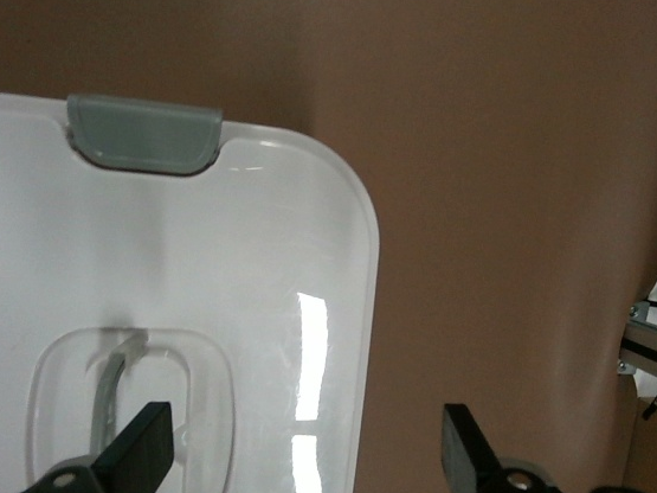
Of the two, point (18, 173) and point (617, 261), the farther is point (617, 261).
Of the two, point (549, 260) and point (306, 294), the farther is point (549, 260).
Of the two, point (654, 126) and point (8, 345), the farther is point (654, 126).
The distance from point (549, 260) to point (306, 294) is 0.30 meters.
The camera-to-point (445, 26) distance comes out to 0.39 meters.
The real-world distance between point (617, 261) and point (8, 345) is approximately 0.50 meters.
